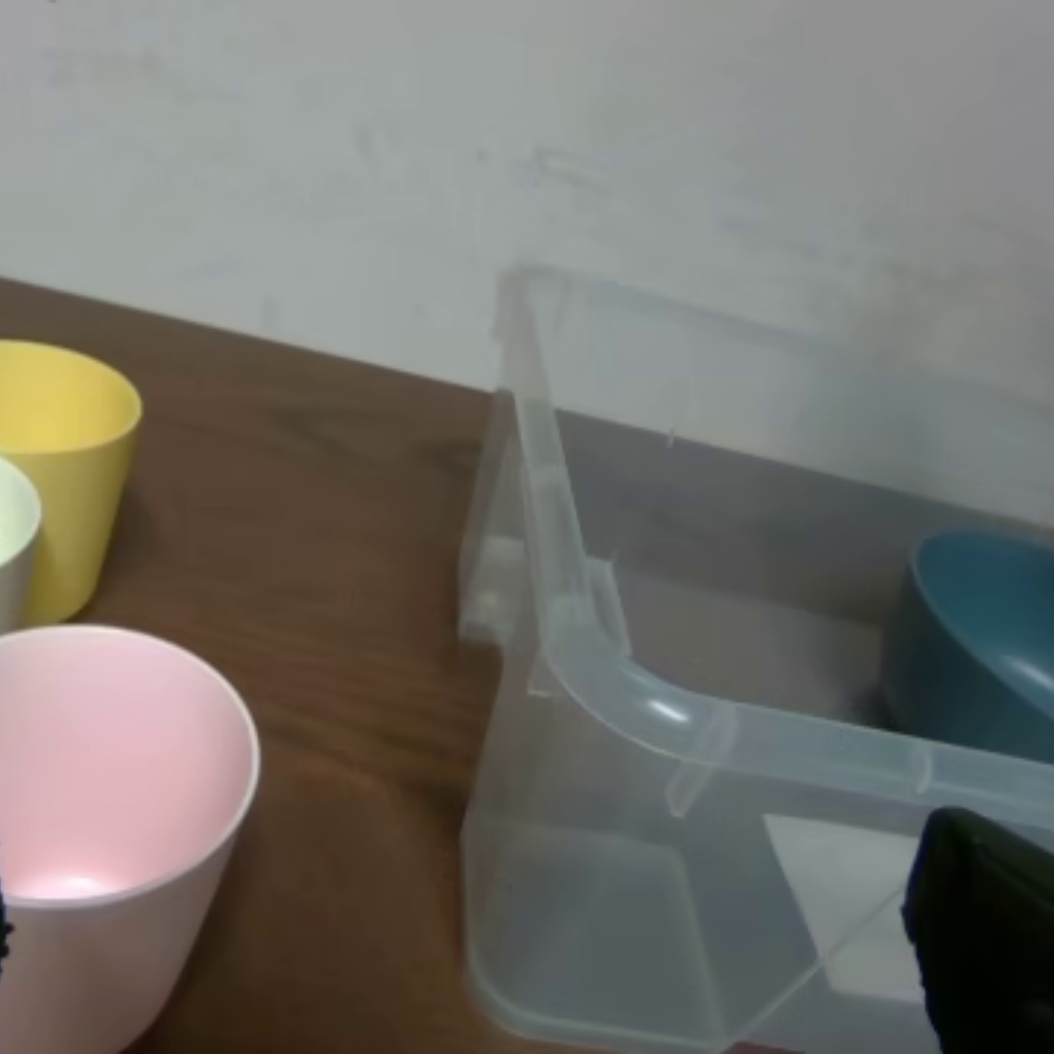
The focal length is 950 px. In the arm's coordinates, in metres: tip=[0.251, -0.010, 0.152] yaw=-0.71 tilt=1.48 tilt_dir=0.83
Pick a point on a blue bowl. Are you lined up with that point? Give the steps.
Blue bowl: pixel (1046, 668)
Where the gripper would land if lowered straight down: below the image
Gap right in the image ≈ 0.325 m
Gap up in the image ≈ 0.270 m
Image right, in the arm's axes = (cos(yaw), sin(yaw)) = (cos(-0.71), sin(-0.71)) = (0.758, -0.652)
Image up, in the arm's axes = (-sin(yaw), cos(yaw)) = (0.652, 0.758)
Move = gap right * image right + gap up * image up = 0.325 * (0.758, -0.652) + 0.270 * (0.652, 0.758) = (0.422, -0.007) m
Goal = tip + move = (0.251, -0.010) + (0.422, -0.007) = (0.673, -0.017) m
Distance to move = sqrt(0.422^2 + (-0.007)^2) = 0.422 m
Lined up (within 0.02 m)? 0.422 >= 0.02, so no
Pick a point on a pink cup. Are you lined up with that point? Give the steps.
Pink cup: pixel (68, 736)
Where the gripper would land if lowered straight down: below the image
Gap right in the image ≈ -0.063 m
Gap up in the image ≈ 0.111 m
Image right, in the arm's axes = (cos(yaw), sin(yaw)) = (cos(-0.71), sin(-0.71)) = (0.758, -0.652)
Image up, in the arm's axes = (-sin(yaw), cos(yaw)) = (0.652, 0.758)
Move = gap right * image right + gap up * image up = -0.063 * (0.758, -0.652) + 0.111 * (0.652, 0.758) = (0.025, 0.125) m
Goal = tip + move = (0.251, -0.010) + (0.025, 0.125) = (0.276, 0.115) m
Distance to move = sqrt(0.025^2 + 0.125^2) = 0.127 m
Lined up (within 0.02 m)? 0.127 >= 0.02, so no
